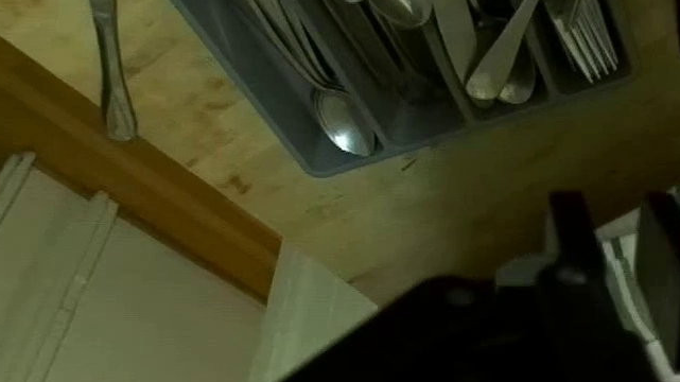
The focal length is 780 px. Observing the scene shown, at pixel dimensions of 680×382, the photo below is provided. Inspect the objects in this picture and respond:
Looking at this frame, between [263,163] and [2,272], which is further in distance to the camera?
[2,272]

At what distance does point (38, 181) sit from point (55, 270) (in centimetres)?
22.8

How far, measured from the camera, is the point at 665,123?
573 millimetres

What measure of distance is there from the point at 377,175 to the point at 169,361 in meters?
1.538

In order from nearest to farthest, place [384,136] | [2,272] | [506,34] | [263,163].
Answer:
[506,34], [384,136], [263,163], [2,272]

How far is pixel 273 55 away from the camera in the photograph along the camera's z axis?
0.563 metres

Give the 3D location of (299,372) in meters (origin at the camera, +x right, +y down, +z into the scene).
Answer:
(-0.005, 0.024, 0.105)

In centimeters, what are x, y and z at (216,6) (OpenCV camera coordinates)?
(-7.9, -12.2, 53.0)

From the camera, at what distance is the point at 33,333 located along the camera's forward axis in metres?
1.843

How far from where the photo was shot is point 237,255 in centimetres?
222.2

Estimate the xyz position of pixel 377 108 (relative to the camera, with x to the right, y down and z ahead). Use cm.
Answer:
(2.7, -5.9, 55.4)

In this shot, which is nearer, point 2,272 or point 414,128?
point 414,128

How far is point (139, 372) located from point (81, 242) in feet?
1.141

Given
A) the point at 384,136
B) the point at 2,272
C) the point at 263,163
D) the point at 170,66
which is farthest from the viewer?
the point at 2,272

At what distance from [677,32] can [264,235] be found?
1.704 metres

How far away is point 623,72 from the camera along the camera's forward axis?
494 mm

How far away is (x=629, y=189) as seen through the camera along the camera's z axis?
0.628m

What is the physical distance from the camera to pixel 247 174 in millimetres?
671

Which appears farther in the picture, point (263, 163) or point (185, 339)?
point (185, 339)

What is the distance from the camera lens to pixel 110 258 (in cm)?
207.3

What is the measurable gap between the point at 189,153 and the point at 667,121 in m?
0.384

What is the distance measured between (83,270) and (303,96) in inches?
61.06

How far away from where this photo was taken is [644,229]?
0.512 feet
